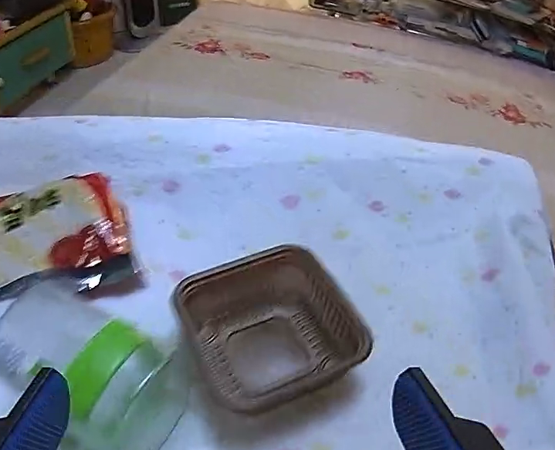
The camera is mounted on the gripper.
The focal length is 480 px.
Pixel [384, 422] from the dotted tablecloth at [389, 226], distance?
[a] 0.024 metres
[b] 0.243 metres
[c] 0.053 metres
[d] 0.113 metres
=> [d]
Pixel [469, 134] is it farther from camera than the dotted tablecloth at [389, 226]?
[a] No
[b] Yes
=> [b]
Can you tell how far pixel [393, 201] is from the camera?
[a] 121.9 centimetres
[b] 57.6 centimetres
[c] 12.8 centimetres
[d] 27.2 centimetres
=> [d]
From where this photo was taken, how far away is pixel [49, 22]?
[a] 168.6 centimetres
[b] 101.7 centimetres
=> [a]
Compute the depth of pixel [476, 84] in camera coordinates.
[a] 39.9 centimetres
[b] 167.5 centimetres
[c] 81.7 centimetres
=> [b]
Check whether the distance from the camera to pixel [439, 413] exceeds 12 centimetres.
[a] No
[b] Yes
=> [a]
